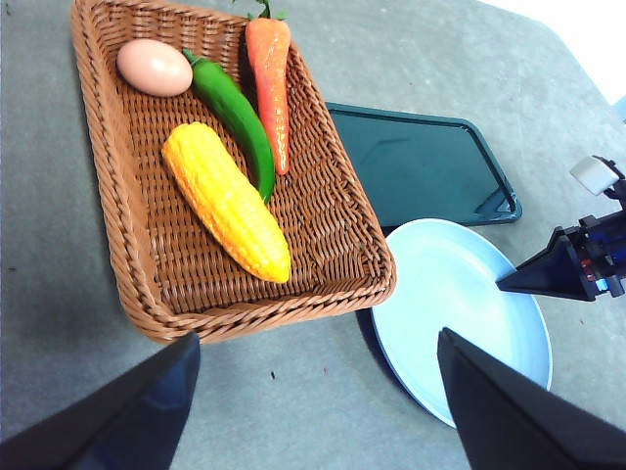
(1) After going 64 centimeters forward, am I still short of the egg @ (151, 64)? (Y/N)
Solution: N
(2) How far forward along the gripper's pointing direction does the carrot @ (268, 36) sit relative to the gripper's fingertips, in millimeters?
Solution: approx. 333 millimeters
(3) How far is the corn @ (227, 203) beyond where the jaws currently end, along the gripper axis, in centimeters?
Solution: approx. 19.7 centimeters
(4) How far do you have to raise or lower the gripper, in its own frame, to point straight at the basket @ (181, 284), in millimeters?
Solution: down by 72 millimeters
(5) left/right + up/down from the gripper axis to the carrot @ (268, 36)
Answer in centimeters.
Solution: left by 4.7 centimeters, up by 9.8 centimeters
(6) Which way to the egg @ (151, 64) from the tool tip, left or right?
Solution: left
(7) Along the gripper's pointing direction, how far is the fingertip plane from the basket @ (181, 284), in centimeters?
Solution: approx. 17.8 centimeters
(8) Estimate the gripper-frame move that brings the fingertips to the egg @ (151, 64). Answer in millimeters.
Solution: left by 139 millimeters, up by 74 millimeters, forward by 285 millimeters
